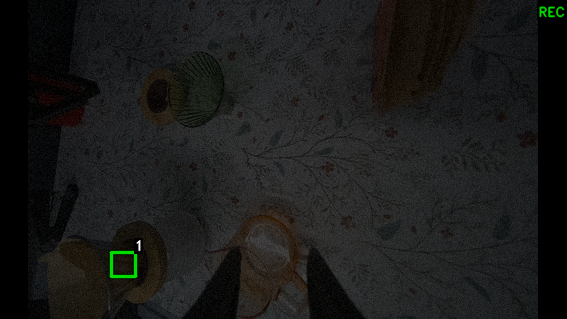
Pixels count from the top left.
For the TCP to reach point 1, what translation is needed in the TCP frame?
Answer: From the current fingertip position, point 1 is reached by moving 0.172 m left, 0.109 m down and 0.071 m forward.
